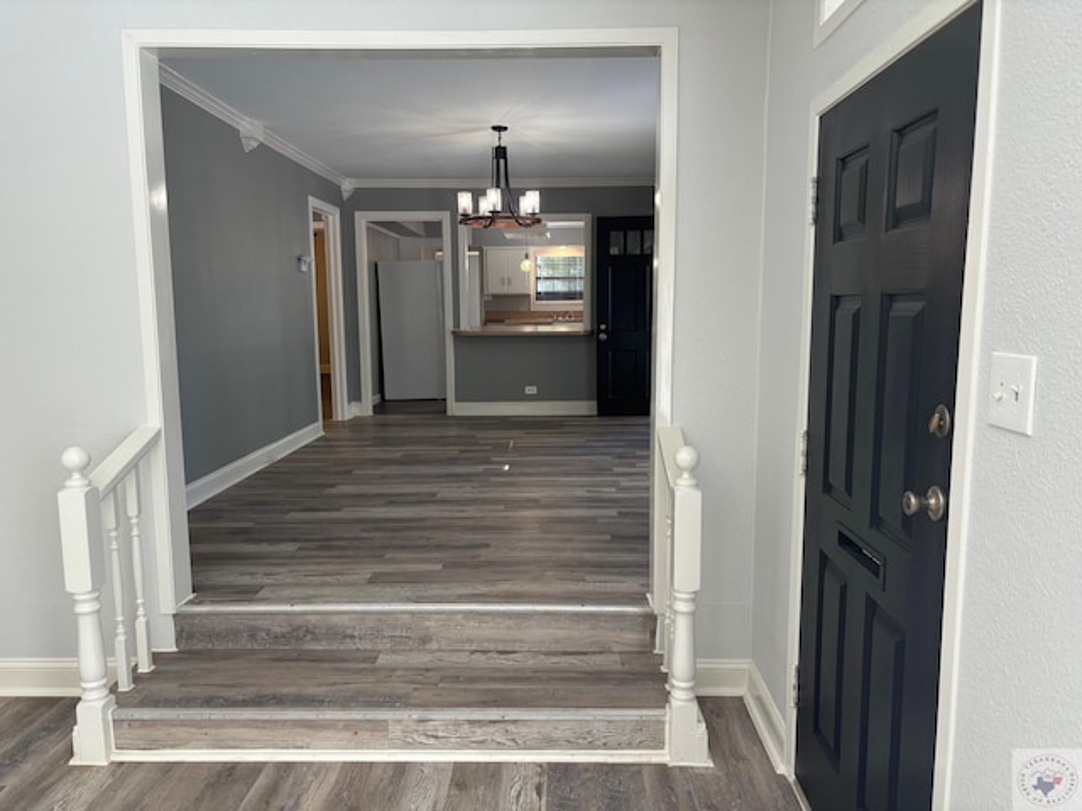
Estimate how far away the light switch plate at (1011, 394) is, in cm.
111.8
